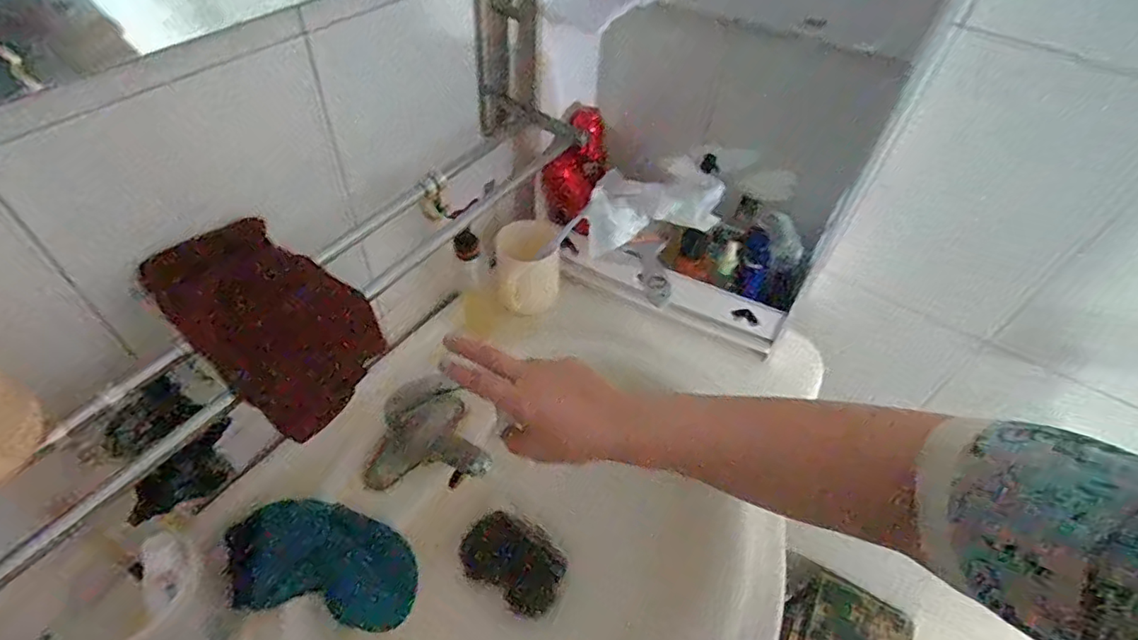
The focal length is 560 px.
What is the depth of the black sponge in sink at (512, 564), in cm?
59.1
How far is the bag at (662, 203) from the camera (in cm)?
67.3
